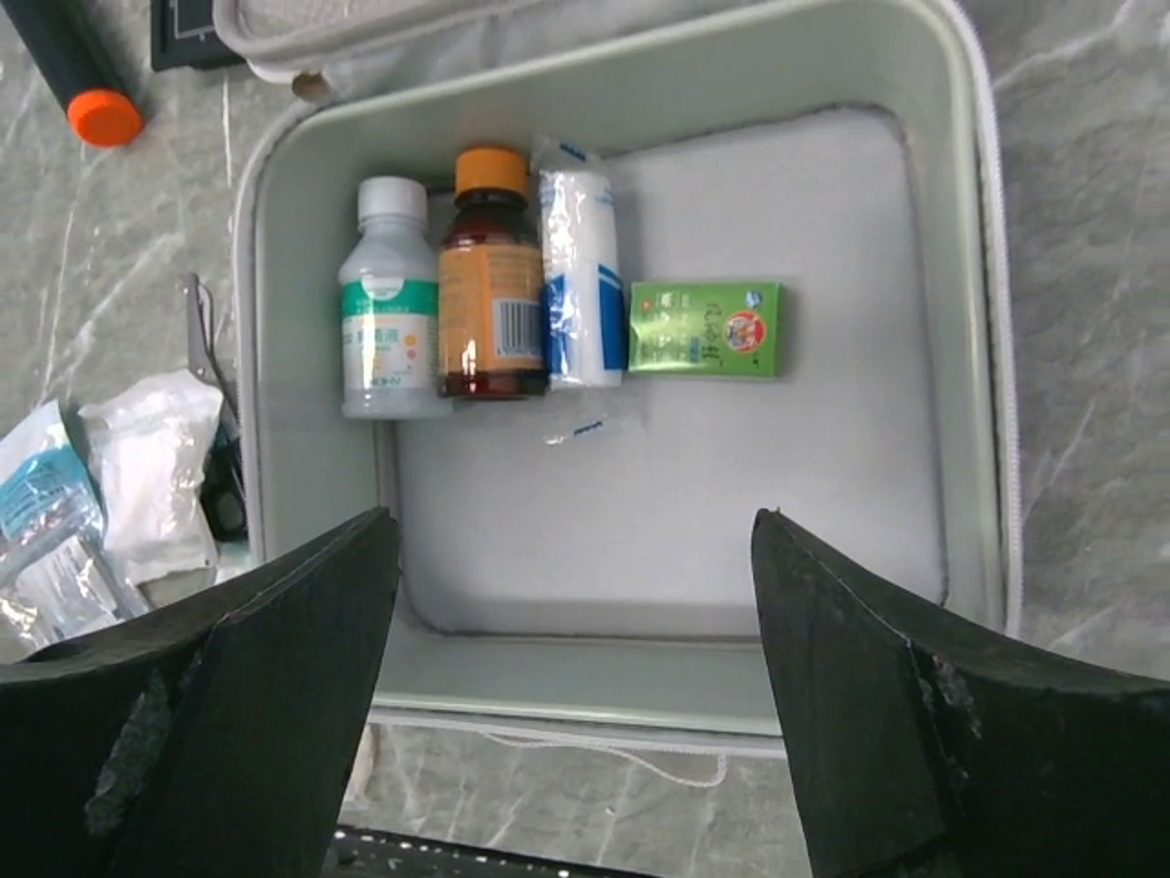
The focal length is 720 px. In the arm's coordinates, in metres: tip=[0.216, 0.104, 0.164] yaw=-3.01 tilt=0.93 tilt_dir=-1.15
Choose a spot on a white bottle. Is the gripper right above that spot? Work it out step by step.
White bottle: at (388, 278)
Going straight down, the gripper lands at: (721, 482)
Error right in the image: about -0.125 m
Error up in the image: about 0.081 m
Image right, in the arm's axes = (cos(yaw), sin(yaw)) = (cos(-3.01), sin(-3.01)) = (-0.991, -0.131)
Image up, in the arm's axes = (-sin(yaw), cos(yaw)) = (0.131, -0.991)
Move = error right * image right + error up * image up = -0.125 * (-0.991, -0.131) + 0.081 * (0.131, -0.991) = (0.134, -0.064) m
New position = tip + move = (0.216, 0.104) + (0.134, -0.064) = (0.350, 0.040) m
Distance to move = sqrt(0.134^2 + (-0.064)^2) = 0.148 m
Lined up (within 0.02 m)? 0.148 >= 0.02, so no
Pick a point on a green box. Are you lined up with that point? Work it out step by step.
Green box: at (708, 328)
Going straight down, the gripper lands at: (721, 482)
Error right in the image: about -0.001 m
Error up in the image: about 0.059 m
Image right, in the arm's axes = (cos(yaw), sin(yaw)) = (cos(-3.01), sin(-3.01)) = (-0.991, -0.131)
Image up, in the arm's axes = (-sin(yaw), cos(yaw)) = (0.131, -0.991)
Move = error right * image right + error up * image up = -0.001 * (-0.991, -0.131) + 0.059 * (0.131, -0.991) = (0.009, -0.058) m
New position = tip + move = (0.216, 0.104) + (0.009, -0.058) = (0.225, 0.046) m
Distance to move = sqrt(0.009^2 + (-0.058)^2) = 0.059 m
Lined up (within 0.02 m)? 0.059 >= 0.02, so no
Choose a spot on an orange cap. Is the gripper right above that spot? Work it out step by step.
Orange cap: at (103, 117)
Going straight down, the gripper lands at: (721, 482)
Error right in the image: about -0.328 m
Error up in the image: about 0.189 m
Image right, in the arm's axes = (cos(yaw), sin(yaw)) = (cos(-3.01), sin(-3.01)) = (-0.991, -0.131)
Image up, in the arm's axes = (-sin(yaw), cos(yaw)) = (0.131, -0.991)
Move = error right * image right + error up * image up = -0.328 * (-0.991, -0.131) + 0.189 * (0.131, -0.991) = (0.350, -0.144) m
New position = tip + move = (0.216, 0.104) + (0.350, -0.144) = (0.566, -0.040) m
Distance to move = sqrt(0.350^2 + (-0.144)^2) = 0.378 m
Lined up (within 0.02 m)? 0.378 >= 0.02, so no
